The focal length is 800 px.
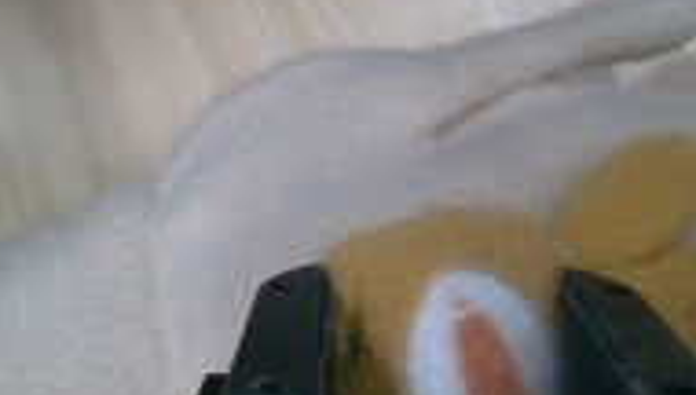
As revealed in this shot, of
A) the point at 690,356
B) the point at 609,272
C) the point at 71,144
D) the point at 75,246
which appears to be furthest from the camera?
the point at 71,144

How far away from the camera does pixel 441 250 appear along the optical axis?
89 millimetres

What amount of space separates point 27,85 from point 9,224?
3.7cm

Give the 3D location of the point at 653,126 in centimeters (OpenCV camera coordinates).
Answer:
(4.1, -0.9, 10.8)

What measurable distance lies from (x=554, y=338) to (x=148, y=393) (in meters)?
0.056

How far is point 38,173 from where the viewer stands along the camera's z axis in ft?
0.667

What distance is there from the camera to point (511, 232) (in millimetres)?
93

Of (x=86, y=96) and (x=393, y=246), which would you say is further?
(x=86, y=96)

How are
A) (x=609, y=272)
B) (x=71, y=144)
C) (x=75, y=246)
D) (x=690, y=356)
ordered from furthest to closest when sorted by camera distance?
(x=71, y=144) → (x=75, y=246) → (x=609, y=272) → (x=690, y=356)

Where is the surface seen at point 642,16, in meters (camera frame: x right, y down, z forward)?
(0.047, -0.028, 0.128)

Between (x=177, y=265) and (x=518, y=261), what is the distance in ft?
0.152

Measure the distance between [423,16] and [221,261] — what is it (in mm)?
130

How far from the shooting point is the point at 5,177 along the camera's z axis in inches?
8.00

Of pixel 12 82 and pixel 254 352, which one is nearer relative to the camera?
pixel 254 352

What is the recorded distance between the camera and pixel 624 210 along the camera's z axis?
96mm

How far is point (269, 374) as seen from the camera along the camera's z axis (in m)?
0.072

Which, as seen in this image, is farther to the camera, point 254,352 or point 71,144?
point 71,144

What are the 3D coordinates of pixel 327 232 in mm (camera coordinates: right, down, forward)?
(-2, 5, 101)

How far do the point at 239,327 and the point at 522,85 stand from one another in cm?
5.6

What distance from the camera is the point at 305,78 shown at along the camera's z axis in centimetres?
12.0

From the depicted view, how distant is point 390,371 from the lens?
8.3cm

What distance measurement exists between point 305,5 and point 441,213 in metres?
0.135

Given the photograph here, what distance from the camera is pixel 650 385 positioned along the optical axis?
0.068 metres
